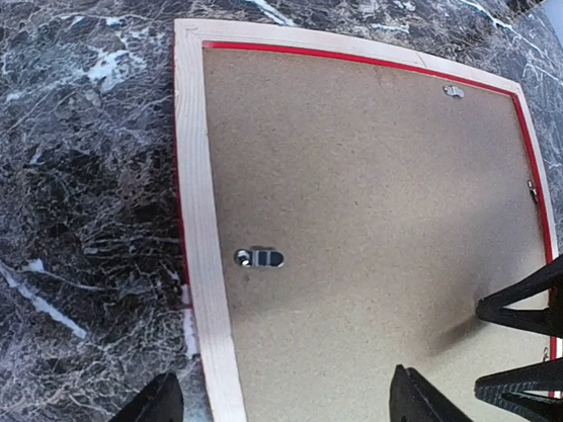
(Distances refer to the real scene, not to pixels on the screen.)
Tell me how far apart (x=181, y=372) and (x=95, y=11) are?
0.212 metres

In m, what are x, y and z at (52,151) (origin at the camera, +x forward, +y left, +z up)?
(0.149, 0.117, 0.030)

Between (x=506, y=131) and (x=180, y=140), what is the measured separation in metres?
0.288

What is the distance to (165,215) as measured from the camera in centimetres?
16.7

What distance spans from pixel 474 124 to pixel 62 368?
0.326 m

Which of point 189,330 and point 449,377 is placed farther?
point 449,377

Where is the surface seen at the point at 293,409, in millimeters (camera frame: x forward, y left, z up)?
(160, -6, -103)

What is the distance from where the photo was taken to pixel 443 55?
0.272 meters

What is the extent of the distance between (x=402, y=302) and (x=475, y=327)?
0.080 metres

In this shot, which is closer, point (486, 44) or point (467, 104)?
point (467, 104)

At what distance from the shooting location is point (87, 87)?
16.0cm

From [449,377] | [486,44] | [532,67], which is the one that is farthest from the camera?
[532,67]

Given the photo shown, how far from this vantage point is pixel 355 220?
191mm

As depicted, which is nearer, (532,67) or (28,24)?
(28,24)

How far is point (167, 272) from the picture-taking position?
0.535 ft

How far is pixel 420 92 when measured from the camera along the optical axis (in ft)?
0.755

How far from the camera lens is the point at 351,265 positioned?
0.185 metres

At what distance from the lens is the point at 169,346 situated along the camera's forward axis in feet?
0.515

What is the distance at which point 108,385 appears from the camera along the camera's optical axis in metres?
0.142

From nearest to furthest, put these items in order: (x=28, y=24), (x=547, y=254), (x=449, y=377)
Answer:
(x=28, y=24)
(x=449, y=377)
(x=547, y=254)

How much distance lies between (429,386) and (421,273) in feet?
0.442

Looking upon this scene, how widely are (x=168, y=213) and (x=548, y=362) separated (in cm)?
21.5

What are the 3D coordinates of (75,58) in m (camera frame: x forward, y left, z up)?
(0.159, 0.116, 0.086)
